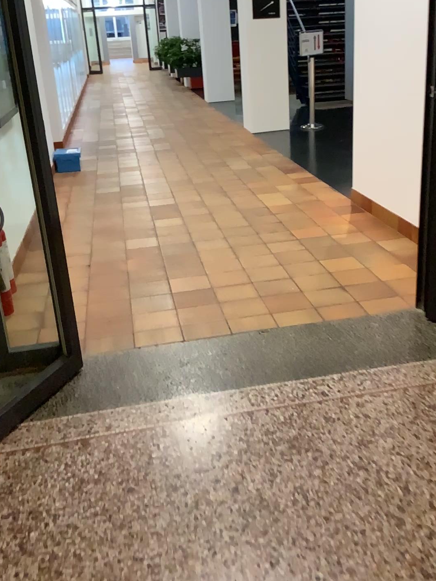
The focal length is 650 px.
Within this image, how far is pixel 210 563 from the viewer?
199 cm

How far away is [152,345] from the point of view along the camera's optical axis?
3320 millimetres

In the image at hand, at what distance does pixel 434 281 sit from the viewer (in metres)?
3.24

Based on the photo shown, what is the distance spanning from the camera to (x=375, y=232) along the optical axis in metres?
4.73

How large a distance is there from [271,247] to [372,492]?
257 centimetres

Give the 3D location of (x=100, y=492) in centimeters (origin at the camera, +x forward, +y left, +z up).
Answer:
(231, 41, -70)

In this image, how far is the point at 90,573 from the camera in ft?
6.53

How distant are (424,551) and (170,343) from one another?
1703 millimetres

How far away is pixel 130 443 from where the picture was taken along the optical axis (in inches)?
101

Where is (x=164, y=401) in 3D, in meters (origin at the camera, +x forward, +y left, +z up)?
(2.84, 0.23, -0.47)

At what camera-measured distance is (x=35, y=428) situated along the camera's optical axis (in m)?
2.72

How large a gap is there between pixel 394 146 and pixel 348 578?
3.45 m

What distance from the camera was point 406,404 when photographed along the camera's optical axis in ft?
8.80

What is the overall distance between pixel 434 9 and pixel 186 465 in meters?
2.20

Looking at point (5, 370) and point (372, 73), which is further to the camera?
point (372, 73)

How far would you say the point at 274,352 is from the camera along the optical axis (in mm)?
3181

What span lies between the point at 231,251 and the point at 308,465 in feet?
7.86

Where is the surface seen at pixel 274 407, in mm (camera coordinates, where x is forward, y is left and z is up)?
(2739, -237, -485)

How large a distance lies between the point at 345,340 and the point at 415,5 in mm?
2338
